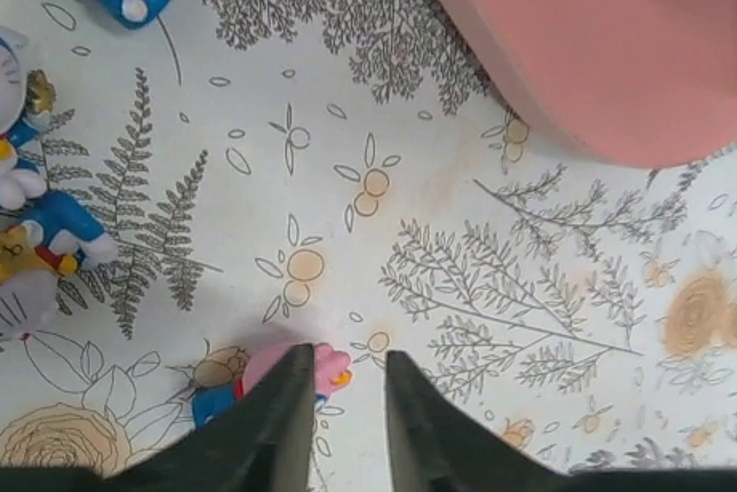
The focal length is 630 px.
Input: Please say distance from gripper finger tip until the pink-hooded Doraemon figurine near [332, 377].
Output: 5.1 cm.
